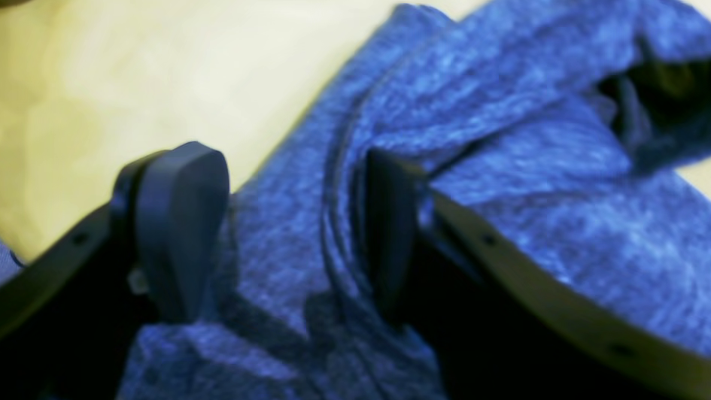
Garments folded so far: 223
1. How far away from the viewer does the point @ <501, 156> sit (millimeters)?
146 mm.
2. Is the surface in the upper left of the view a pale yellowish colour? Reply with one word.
Yes
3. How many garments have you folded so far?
I have folded 223 garments so far.
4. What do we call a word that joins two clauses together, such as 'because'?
A word that joins clauses is called a conjunction.
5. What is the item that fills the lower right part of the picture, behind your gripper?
It is a crumpled piece of blue fabric.
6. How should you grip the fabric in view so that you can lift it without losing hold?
Pinch a raised fold firmly between your fingers and lift it slowly.
